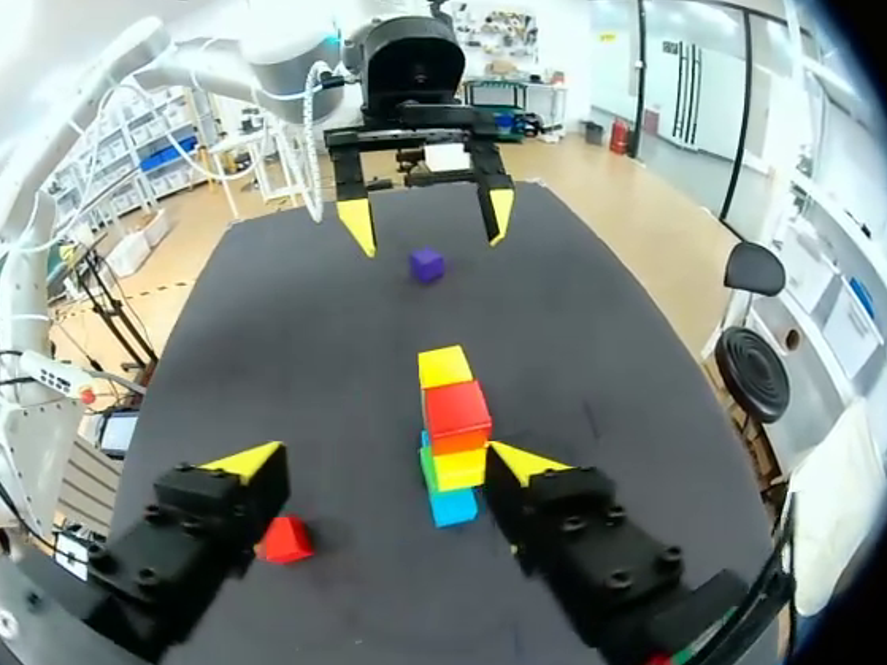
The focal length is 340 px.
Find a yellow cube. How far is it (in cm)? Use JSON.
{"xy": [445, 364], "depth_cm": 22.2}
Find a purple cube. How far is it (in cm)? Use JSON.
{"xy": [427, 261], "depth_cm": 40.9}
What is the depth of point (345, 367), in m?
0.342
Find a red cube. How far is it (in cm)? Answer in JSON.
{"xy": [459, 426], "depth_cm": 15.9}
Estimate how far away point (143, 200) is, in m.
3.102
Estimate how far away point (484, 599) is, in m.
0.175
